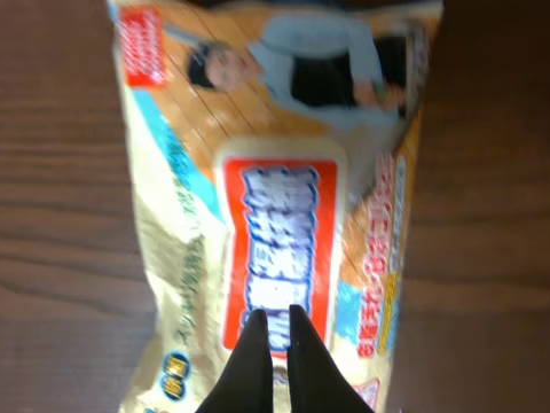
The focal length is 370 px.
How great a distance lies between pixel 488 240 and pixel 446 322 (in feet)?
0.15

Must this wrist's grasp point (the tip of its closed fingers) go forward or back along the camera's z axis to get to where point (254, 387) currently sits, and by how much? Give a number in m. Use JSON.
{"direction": "back", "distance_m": 0.034}

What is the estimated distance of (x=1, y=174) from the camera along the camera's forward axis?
178 millimetres

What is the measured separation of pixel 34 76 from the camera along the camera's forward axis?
0.561 ft

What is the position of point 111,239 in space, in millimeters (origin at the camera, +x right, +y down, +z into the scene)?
(-81, 16, 182)

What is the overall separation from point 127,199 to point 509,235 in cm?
18.4

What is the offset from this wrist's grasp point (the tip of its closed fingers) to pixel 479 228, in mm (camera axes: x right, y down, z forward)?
(99, -24, 83)

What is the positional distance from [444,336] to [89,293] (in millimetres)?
180

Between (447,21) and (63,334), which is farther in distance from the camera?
(63,334)

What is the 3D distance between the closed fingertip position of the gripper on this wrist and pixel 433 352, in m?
0.13

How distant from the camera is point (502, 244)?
7.03 inches

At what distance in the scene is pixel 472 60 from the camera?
0.545ft

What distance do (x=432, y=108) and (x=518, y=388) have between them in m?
0.15

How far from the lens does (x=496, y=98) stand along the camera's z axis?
6.63 inches

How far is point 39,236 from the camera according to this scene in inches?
7.20

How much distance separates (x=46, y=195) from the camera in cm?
17.9

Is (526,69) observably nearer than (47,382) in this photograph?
Yes

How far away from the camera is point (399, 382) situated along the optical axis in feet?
0.62

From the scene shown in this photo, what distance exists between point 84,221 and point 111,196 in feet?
0.06

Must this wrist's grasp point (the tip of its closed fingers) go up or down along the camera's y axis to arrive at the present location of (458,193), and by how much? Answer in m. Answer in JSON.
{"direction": "up", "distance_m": 0.041}

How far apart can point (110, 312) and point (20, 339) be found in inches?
2.07

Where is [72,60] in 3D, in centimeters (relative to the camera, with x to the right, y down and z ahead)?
(-9.4, -6.8, 17.0)

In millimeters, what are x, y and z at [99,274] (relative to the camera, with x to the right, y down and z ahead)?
(-89, 34, 185)

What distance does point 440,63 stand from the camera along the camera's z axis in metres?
0.17
